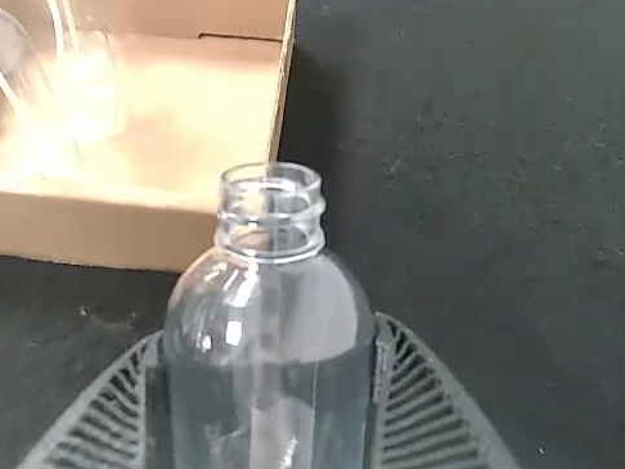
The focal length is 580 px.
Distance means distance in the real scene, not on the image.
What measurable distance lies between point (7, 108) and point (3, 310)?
0.104 m

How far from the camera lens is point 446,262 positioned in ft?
0.798

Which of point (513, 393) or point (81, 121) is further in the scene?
point (81, 121)

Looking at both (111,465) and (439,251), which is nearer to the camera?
(111,465)

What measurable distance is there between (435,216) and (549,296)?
55 mm

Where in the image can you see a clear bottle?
[264, 370]

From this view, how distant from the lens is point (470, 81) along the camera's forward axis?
11.62 inches

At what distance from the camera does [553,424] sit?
21.2 centimetres

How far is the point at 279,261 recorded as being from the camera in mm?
104

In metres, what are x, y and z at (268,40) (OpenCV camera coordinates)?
(-0.023, -0.100, 0.303)

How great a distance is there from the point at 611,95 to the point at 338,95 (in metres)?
0.132

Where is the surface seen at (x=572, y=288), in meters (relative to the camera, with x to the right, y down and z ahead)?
(0.104, 0.022, 0.240)

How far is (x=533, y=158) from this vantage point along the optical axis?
27.2 centimetres

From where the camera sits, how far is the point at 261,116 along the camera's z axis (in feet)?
0.908

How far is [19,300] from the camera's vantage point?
22.5 centimetres

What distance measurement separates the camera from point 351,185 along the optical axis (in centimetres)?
26.0

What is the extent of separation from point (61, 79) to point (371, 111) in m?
0.148

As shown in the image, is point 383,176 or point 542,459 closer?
point 542,459
